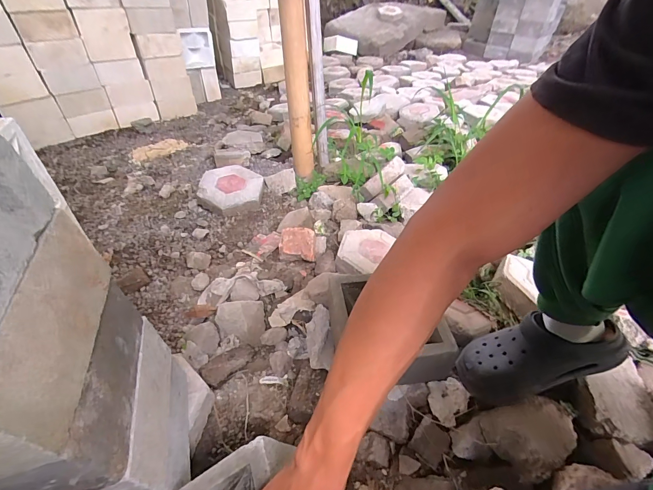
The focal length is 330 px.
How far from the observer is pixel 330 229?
1004 millimetres

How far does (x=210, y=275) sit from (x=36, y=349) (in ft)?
1.951

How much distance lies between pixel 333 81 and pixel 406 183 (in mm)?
1491

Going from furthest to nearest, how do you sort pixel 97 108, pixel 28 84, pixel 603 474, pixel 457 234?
pixel 97 108
pixel 28 84
pixel 603 474
pixel 457 234

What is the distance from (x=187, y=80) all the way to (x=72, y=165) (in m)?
0.701

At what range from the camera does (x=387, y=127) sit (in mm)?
1604

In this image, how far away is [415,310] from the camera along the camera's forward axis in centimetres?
25.6

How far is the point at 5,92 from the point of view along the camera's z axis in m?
1.191

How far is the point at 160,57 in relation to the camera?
1.472 metres

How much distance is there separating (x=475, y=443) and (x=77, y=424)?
1.791 ft

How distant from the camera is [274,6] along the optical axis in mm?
2295

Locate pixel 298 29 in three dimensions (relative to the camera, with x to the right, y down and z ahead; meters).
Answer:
(-0.087, -0.659, 1.006)

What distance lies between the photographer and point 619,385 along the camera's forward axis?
58.2 centimetres

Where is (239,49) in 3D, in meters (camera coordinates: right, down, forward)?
(-0.531, -1.187, 2.000)

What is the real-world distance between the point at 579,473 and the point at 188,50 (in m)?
2.020

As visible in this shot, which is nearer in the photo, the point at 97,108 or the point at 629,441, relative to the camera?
the point at 629,441

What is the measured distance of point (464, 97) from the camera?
1.870m

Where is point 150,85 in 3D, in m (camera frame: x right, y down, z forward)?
(-0.805, -0.727, 1.502)

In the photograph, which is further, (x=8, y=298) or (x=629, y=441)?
(x=629, y=441)

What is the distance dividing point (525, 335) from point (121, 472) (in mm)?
582

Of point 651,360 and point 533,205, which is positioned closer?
point 533,205

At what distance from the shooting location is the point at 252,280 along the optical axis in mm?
803

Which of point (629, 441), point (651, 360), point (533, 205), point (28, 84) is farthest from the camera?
point (28, 84)
